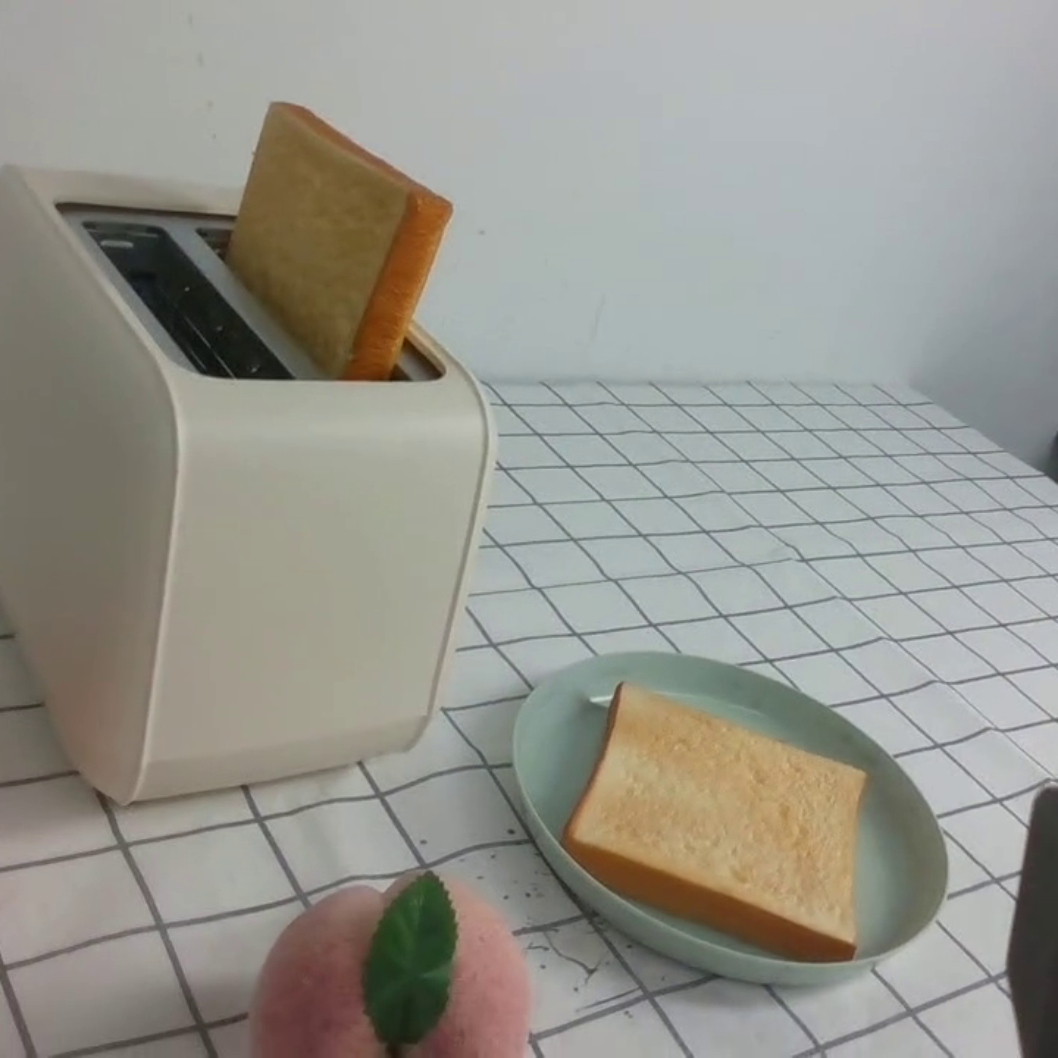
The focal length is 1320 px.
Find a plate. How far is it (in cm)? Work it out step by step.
Position in the image: (563, 722)
Endpoints: (513, 735), (939, 905)
Size in the image = √((939 - 513)² + (905 - 735)²) = 459 px
Real size ≈ 18.3 cm
Depth = focal length × real size / size in the image = 1320 × 18.3 / 459 = 52.6 cm
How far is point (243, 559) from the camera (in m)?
0.416
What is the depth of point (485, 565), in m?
0.689
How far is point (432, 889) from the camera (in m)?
0.366
